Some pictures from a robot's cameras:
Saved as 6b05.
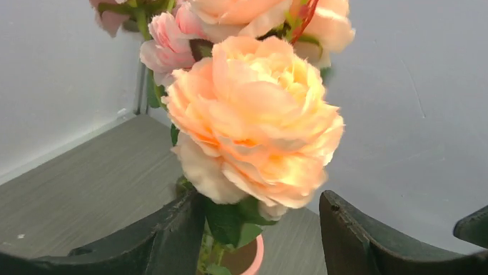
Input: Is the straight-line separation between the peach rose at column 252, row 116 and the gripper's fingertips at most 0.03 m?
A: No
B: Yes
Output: A
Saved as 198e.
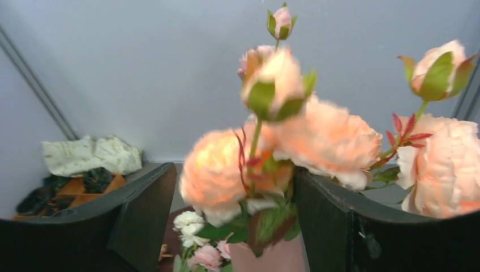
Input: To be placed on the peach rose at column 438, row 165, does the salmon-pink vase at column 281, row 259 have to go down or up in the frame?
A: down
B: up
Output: B
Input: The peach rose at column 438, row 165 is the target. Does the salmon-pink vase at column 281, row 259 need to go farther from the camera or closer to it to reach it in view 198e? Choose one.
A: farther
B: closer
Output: B
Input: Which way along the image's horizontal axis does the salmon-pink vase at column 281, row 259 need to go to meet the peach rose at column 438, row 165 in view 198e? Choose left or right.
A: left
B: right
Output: B
